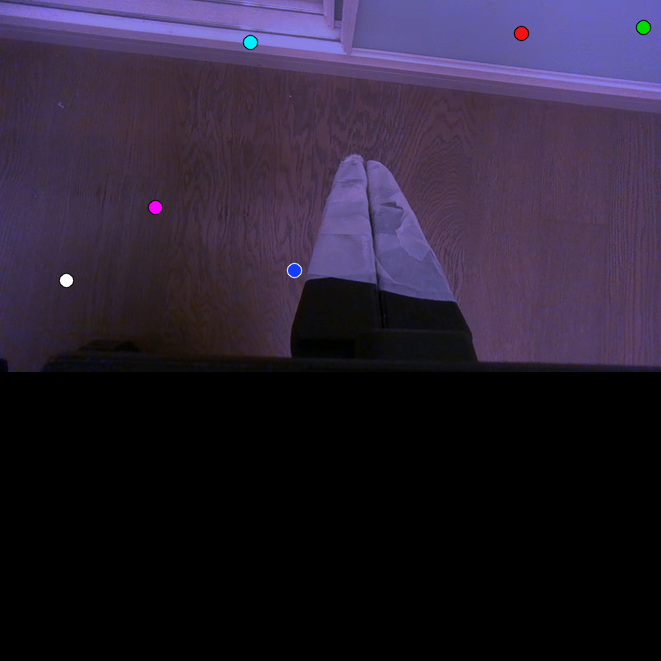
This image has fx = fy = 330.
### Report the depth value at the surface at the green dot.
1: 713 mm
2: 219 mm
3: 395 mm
3: 395 mm

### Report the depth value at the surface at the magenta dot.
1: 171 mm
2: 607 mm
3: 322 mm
2: 607 mm

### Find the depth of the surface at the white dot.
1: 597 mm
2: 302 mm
1: 597 mm

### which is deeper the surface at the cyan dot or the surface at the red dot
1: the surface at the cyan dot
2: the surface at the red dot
1: the surface at the cyan dot

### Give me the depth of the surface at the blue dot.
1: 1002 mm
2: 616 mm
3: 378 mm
2: 616 mm

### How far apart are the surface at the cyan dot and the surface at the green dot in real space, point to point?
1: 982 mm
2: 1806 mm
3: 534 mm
3: 534 mm

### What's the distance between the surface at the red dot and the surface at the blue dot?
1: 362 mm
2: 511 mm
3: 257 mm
2: 511 mm

